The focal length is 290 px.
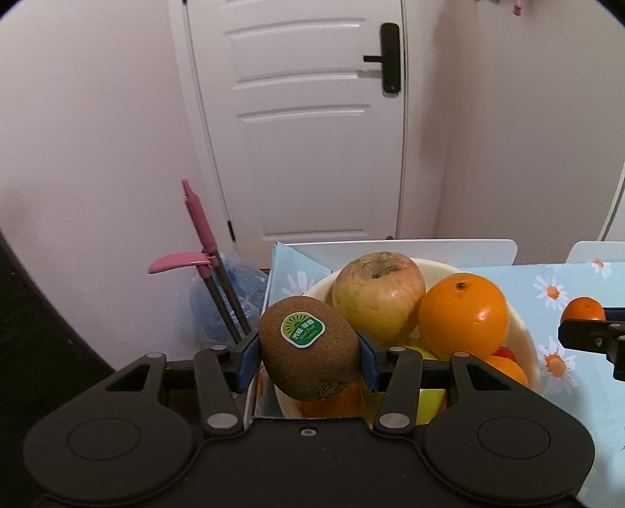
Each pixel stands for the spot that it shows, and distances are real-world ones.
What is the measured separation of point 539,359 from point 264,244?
4.165 feet

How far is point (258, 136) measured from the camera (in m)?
1.029

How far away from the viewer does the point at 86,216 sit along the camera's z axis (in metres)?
0.501

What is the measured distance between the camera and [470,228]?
924 mm

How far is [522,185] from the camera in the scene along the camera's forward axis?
22.67 inches

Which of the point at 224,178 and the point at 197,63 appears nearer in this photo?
the point at 197,63

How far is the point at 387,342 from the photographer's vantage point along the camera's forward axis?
0.644 ft

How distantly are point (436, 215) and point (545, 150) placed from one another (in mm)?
780

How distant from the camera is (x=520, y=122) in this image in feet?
1.685

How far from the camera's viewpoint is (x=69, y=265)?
45.0 cm

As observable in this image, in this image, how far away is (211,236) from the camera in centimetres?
40.2

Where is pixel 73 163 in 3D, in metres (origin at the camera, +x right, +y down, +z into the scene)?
(-0.498, -0.228, 0.437)

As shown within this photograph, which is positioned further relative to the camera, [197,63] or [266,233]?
[266,233]

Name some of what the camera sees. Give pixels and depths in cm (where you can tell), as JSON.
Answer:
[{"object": "brown kiwi", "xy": [309, 348], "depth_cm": 12.5}, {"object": "cream fruit bowl", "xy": [525, 340], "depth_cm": 17.8}, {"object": "white door", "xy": [309, 129], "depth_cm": 100.6}, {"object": "blue bag", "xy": [206, 311], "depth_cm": 83.6}, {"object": "mandarin", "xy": [582, 309]}, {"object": "yellowish apple", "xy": [379, 295], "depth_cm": 19.2}]

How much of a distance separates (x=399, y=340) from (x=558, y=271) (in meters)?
0.265

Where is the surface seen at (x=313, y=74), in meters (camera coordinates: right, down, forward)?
(0.017, -0.695, 0.864)

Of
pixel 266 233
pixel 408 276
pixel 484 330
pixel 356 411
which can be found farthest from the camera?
pixel 266 233

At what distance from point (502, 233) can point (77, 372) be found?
1.032m
